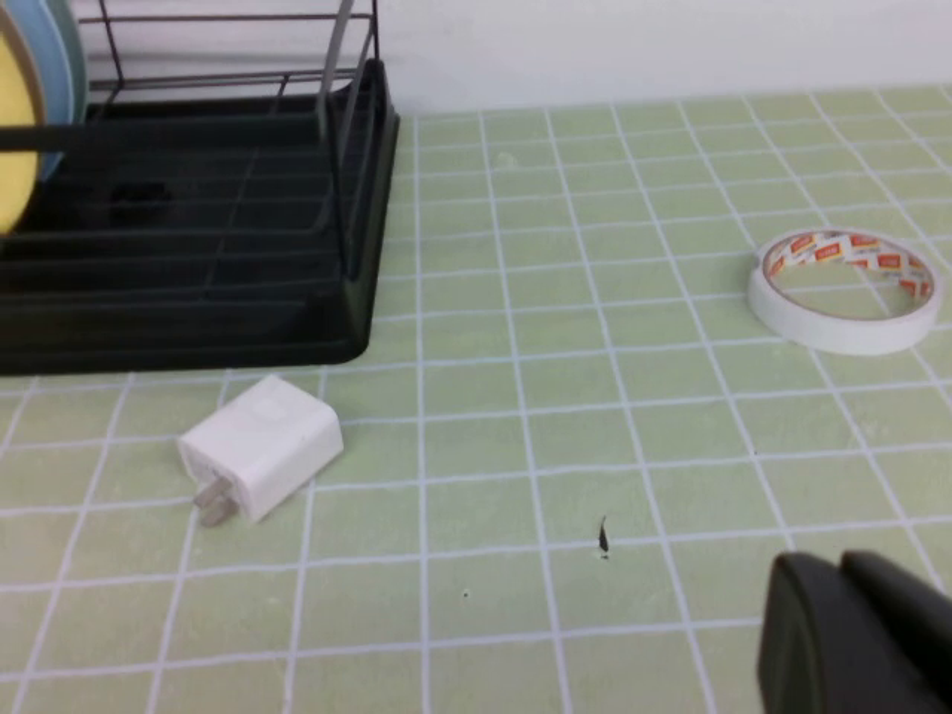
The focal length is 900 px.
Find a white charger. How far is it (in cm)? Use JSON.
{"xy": [275, 435], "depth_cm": 39.8}
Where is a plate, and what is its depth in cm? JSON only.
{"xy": [61, 104], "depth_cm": 52.4}
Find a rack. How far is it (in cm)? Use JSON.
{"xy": [203, 231], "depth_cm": 53.2}
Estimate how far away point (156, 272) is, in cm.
49.8
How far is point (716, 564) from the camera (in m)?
0.373
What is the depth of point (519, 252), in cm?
56.1
